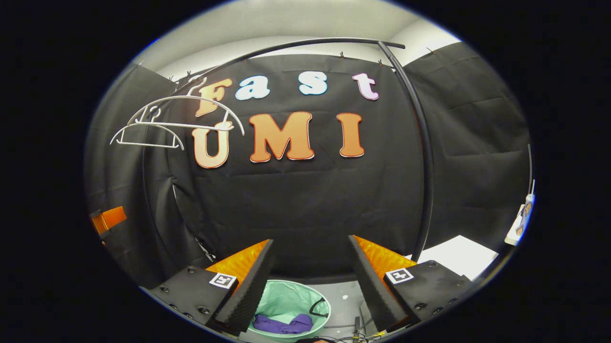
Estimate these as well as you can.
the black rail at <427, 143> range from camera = 79.0cm.
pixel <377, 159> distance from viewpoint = 89.5cm.
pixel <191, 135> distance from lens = 79.9cm.
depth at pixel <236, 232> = 87.5cm.
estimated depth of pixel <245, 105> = 82.6cm.
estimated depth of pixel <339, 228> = 90.8cm.
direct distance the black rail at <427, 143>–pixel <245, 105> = 124.9cm.
